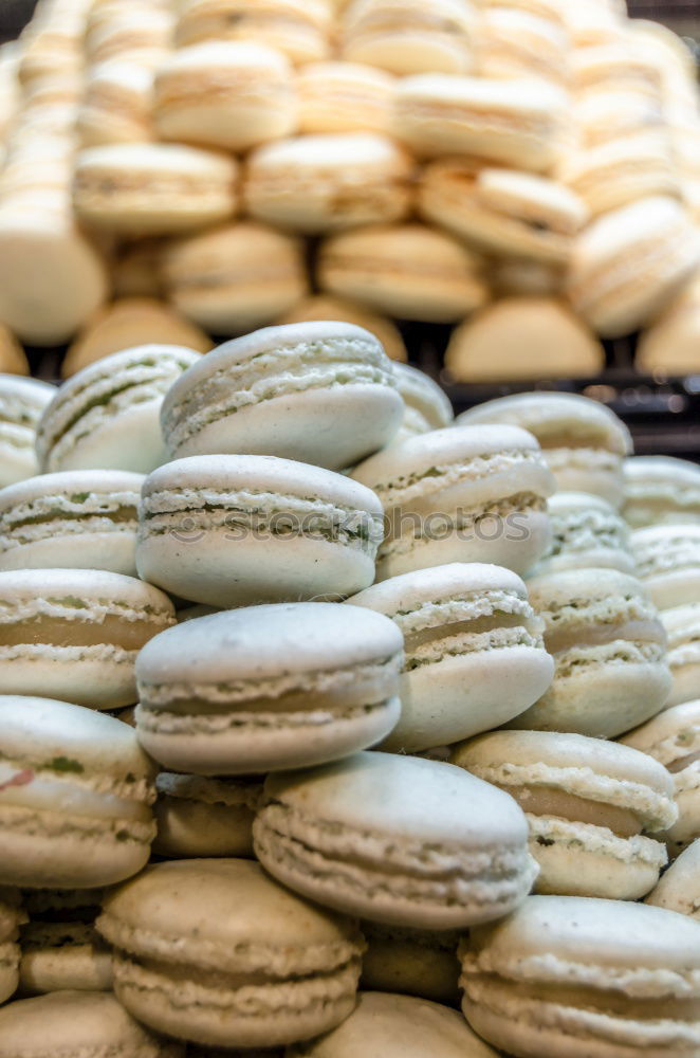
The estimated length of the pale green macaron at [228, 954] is 4.4 centimetres.
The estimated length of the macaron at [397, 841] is 4.5 centimetres.
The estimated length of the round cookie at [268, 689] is 4.4 centimetres.
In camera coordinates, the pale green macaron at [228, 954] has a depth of 19.4 centimetres.
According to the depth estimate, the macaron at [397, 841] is 19.1 centimetres from the camera.
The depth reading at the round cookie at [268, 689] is 19.2 centimetres.
